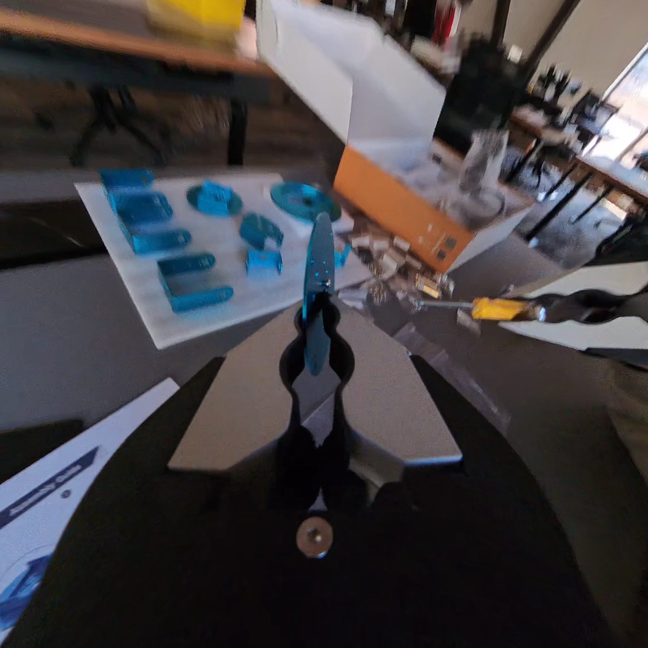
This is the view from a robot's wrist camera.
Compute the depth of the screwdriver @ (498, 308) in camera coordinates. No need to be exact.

26 centimeters.

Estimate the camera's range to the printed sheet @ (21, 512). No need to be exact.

19 centimeters.

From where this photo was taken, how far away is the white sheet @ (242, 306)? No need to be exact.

35 centimeters.

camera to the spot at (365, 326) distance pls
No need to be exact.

11 centimeters.

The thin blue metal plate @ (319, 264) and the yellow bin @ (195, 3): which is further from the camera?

The yellow bin.

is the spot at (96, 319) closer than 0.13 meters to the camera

No.

